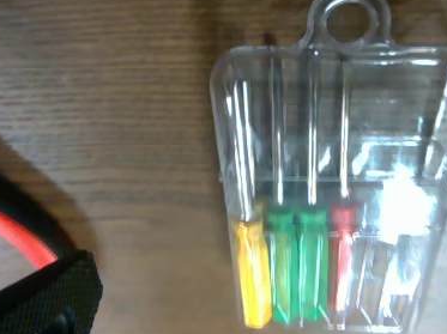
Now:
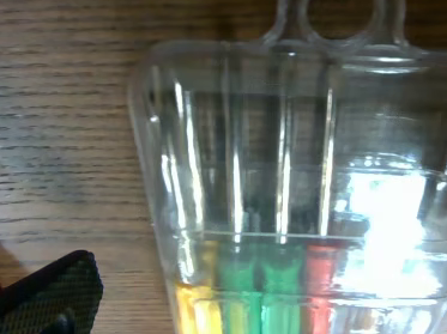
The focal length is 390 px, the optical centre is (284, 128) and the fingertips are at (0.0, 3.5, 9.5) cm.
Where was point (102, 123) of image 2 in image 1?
[162, 106]
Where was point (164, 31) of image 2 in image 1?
[214, 39]
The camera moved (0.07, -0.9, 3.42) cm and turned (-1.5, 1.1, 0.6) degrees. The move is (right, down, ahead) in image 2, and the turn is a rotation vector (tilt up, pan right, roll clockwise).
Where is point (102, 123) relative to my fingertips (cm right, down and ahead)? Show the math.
Match in image 1: (162, 106)
Lens distortion: small
Corrected for the turn = (162, 106) rotated by (1.5, -1.1, -0.6) degrees = (153, 97)
Parallax in x = 153 - 102 = 51 px
Pixels from centre = 153 - 284 = -131 px
Depth = (focal length * move right - pixels from centre * move ahead) / parallax = (390 * 0.07 - (-131) * 3.42) / 51 = (27.3 - (-448.02)) / 51 = 475.32 / 51 = 9.3 cm
Right of the camera = (x - centre x) * depth / focal length = (102 - 284) * 9.3 / 390 = -4.3 cm
Down from the camera = (y - centre y) * depth / focal length = (123 - 128) * 9.3 / 390 = -0.1 cm
From the fingertips = (right, down, depth) - fingertips = (-4.3, -0.1, 9.3) - (0.0, 3.5, 9.5) = (-4.3, -3.6, -0.2) cm
Would closing now pinch that exact spot? no
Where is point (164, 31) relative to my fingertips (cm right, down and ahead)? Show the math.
Match in image 1: (214, 39)
Lens distortion: small
Corrected for the turn = (214, 39) rotated by (1.5, -1.1, -0.6) degrees = (205, 29)
Parallax in x = 205 - 164 = 41 px
Pixels from centre = 205 - 284 = -79 px
Depth = (focal length * move right - pixels from centre * move ahead) / parallax = (390 * 0.07 - (-79) * 3.42) / 41 = (27.3 - (-270.18)) / 41 = 297.48 / 41 = 7.3 cm
Right of the camera = (x - centre x) * depth / focal length = (164 - 284) * 7.3 / 390 = -2.2 cm
Down from the camera = (y - centre y) * depth / focal length = (31 - 128) * 7.3 / 390 = -1.8 cm
From the fingertips = (right, down, depth) - fingertips = (-2.2, -1.8, 7.3) - (0.0, 3.5, 9.5) = (-2.2, -5.3, -2.2) cm
Would closing now pinch that exact spot? no
